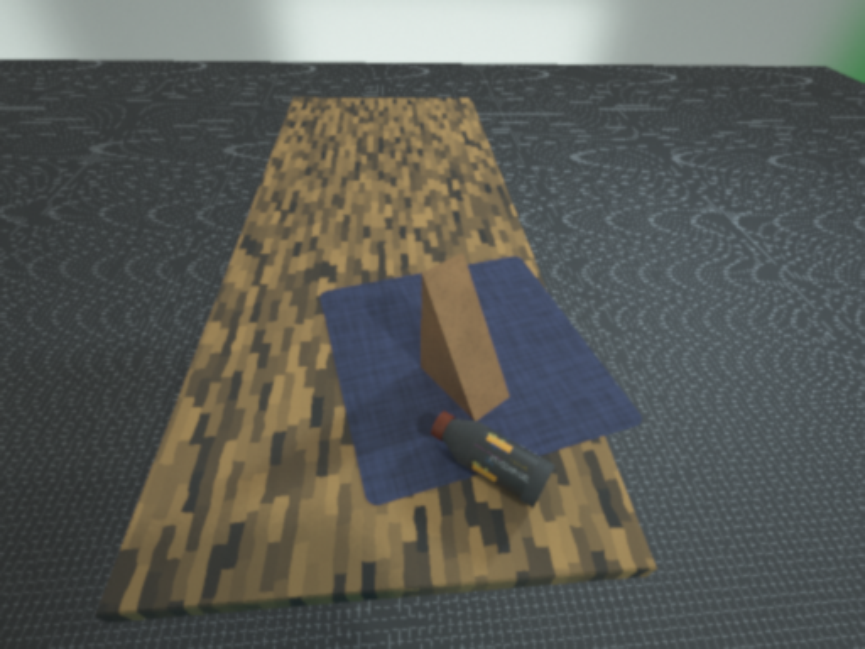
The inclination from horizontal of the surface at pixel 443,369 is 90°.
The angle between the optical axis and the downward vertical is 44°.
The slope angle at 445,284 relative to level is 56°.
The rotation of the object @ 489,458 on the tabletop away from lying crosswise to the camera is 34°.
